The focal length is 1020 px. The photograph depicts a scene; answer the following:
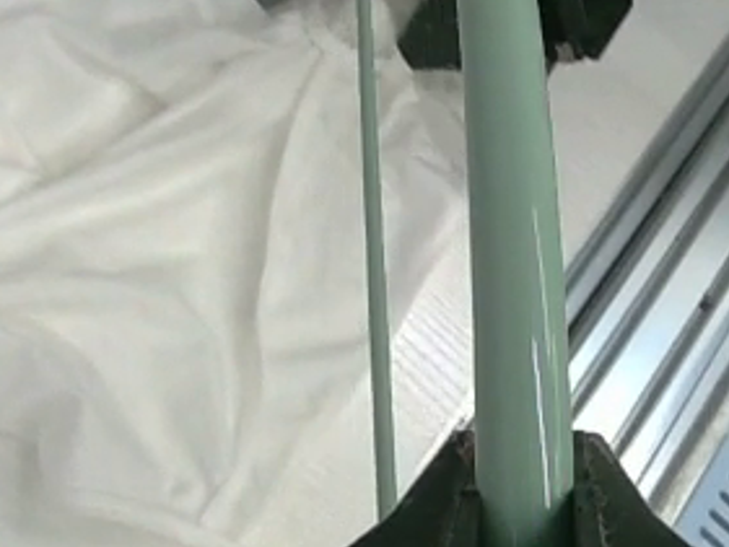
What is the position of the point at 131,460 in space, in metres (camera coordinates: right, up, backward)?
(-0.082, -0.067, -0.374)

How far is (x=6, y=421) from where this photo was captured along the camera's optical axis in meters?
0.383

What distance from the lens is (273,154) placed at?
17.02 inches

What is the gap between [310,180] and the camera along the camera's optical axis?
0.444 m

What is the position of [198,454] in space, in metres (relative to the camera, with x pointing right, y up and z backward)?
(-0.062, -0.069, -0.396)

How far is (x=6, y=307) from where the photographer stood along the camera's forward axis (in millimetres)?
367

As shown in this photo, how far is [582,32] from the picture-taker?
384mm

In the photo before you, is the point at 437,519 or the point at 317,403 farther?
the point at 317,403

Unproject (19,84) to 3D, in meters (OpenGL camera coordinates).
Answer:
(-0.122, 0.068, -0.390)

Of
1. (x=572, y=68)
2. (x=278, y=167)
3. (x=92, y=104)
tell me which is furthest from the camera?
(x=572, y=68)

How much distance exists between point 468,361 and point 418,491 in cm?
33.7

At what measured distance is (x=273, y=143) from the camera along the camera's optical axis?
0.429m

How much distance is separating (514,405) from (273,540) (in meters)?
0.310

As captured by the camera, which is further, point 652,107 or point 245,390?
point 652,107

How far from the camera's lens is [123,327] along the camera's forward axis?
38.9cm

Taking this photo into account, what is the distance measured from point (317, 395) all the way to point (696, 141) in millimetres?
245

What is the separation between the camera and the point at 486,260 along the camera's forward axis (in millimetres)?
123

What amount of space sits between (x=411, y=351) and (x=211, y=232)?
0.318ft

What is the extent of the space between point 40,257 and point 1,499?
0.088 m

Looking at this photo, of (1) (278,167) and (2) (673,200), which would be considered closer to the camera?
(1) (278,167)

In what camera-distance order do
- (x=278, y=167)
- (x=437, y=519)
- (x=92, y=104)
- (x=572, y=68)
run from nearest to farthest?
(x=437, y=519), (x=92, y=104), (x=278, y=167), (x=572, y=68)

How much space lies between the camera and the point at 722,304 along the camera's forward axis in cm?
49.8
